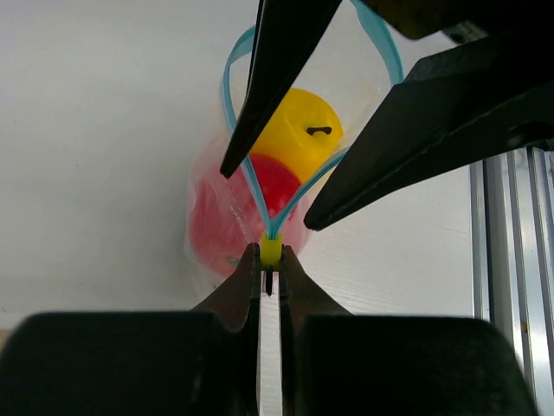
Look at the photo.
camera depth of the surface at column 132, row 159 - 30 centimetres
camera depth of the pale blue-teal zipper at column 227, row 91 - 34 centimetres
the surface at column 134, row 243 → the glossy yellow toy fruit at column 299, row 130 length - 17 centimetres
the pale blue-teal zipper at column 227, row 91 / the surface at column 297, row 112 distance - 14 centimetres
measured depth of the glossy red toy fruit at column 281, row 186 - 21 centimetres
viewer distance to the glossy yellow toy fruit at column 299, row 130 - 23 centimetres
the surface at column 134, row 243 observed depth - 28 centimetres
